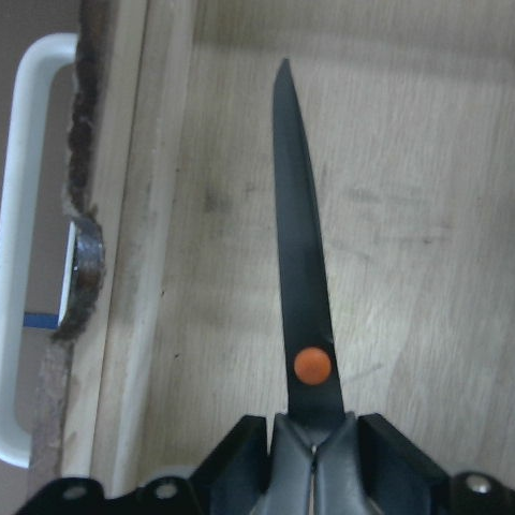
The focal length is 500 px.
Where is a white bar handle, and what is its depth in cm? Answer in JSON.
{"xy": [49, 53], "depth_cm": 18.4}
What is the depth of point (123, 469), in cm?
21.1
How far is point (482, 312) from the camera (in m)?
0.225
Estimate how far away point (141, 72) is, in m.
0.183
